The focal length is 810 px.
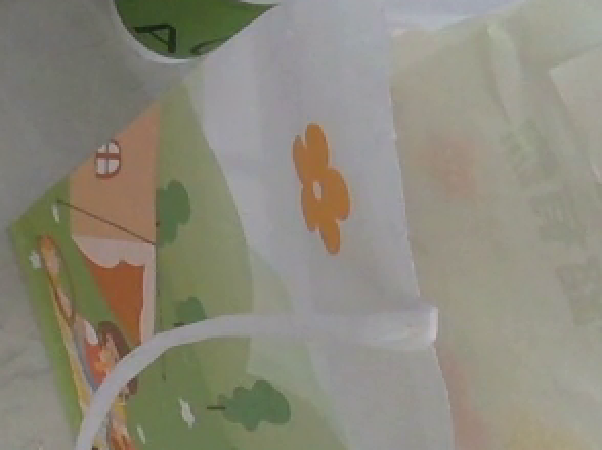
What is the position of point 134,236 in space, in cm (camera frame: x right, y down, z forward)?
(-5.1, 0.3, 24.4)

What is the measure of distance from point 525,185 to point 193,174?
0.403 ft

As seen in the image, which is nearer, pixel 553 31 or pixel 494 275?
pixel 553 31

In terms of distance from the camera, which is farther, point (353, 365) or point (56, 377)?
point (56, 377)

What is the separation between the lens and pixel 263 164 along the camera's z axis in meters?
0.18

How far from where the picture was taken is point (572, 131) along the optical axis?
25.5 cm

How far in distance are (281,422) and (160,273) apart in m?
0.06

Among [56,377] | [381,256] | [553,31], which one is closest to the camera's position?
[381,256]

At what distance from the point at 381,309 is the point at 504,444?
0.612ft

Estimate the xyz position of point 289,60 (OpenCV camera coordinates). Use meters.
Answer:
(-0.003, -0.034, 0.165)

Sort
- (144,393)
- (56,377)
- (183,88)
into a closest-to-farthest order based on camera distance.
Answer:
(183,88), (144,393), (56,377)

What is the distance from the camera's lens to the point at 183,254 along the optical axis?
21.7 cm

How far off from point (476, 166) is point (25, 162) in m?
0.20

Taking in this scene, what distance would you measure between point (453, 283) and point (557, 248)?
0.158 ft

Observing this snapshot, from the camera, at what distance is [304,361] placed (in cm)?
18.2

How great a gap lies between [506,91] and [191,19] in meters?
0.15

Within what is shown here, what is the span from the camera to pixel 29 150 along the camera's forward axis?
36.8 centimetres

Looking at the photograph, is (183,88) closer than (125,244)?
Yes

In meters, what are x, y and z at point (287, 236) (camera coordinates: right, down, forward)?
(-0.003, 0.002, 0.176)

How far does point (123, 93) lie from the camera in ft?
1.31

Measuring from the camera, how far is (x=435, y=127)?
0.964ft

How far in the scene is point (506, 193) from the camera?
28.1cm

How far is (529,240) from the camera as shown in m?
0.28
